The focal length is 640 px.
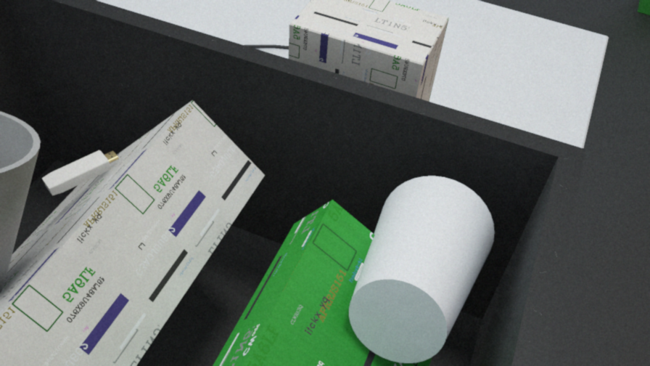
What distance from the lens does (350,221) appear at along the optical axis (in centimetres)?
32.9

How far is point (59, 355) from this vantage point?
0.281 meters

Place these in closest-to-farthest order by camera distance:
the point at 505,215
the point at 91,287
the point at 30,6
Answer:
the point at 91,287 → the point at 505,215 → the point at 30,6

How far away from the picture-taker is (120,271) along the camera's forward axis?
31.1cm

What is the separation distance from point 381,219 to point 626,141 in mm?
1489

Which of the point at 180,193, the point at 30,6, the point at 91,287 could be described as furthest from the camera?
the point at 30,6

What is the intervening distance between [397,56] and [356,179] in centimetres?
8.3

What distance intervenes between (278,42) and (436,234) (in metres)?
0.431

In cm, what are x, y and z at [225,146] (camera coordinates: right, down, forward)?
(-5.9, -2.2, 37.9)

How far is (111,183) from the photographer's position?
0.344 m

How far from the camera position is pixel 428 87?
468 mm

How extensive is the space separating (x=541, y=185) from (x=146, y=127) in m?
0.278

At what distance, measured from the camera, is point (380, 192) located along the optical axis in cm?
41.6

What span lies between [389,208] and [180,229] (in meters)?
0.113

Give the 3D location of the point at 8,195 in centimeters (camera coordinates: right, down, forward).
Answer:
(-14.1, 0.6, 28.3)

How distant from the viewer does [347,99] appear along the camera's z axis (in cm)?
37.3

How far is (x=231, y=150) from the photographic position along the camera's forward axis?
1.249 ft

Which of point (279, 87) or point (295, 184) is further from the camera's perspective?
point (295, 184)

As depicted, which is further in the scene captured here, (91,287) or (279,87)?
(279,87)

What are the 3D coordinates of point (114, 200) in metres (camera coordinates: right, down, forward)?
(-0.106, 0.009, 0.320)

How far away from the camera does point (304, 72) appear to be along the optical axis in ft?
1.241

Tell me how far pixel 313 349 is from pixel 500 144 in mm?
155

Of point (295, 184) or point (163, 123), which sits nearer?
point (163, 123)
